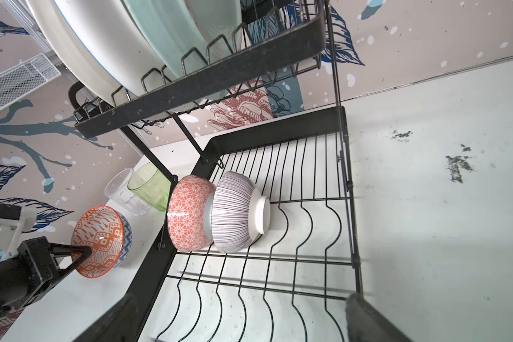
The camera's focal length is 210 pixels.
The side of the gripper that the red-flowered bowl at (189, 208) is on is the left.
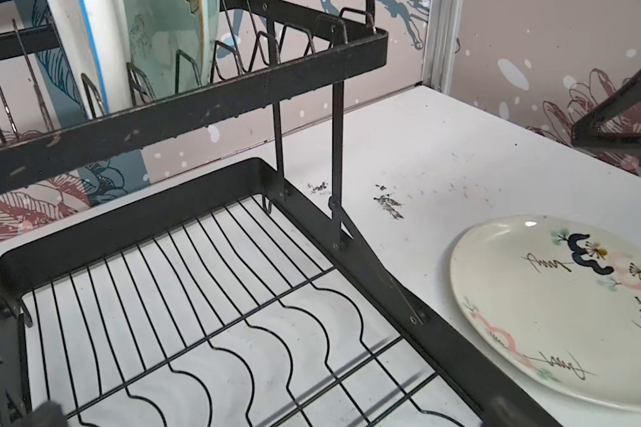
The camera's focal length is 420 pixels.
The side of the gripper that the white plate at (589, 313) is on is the right.
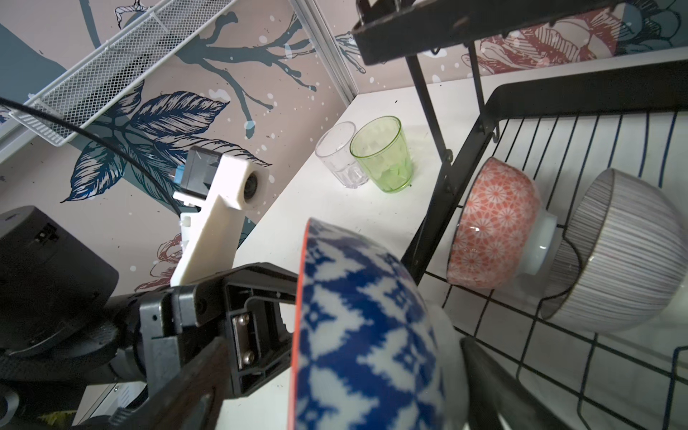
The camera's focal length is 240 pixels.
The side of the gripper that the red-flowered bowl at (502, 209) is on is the right.
